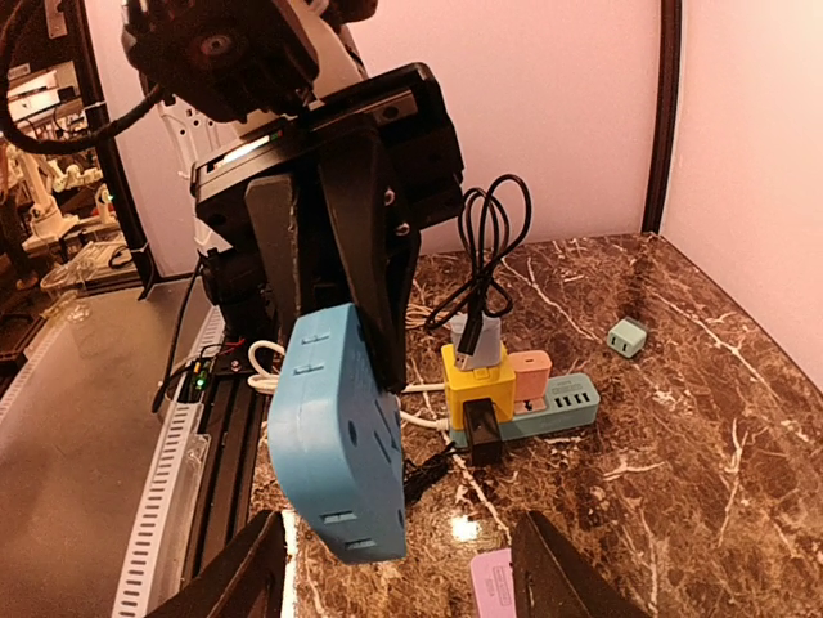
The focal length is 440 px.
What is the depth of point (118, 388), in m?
0.528
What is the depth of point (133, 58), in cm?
7.6
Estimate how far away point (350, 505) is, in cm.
8.7
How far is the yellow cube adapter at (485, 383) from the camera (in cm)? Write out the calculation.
Actual span ~ 6.1 cm
Opposite edges: (446, 387), (515, 380)
Apparent span = sqrt((515 - 446)**2 + (387 - 380)**2) = 69 px
Distance from the camera = focal length * actual span / apparent span = 440 * 6.1 / 69 = 38.9 cm
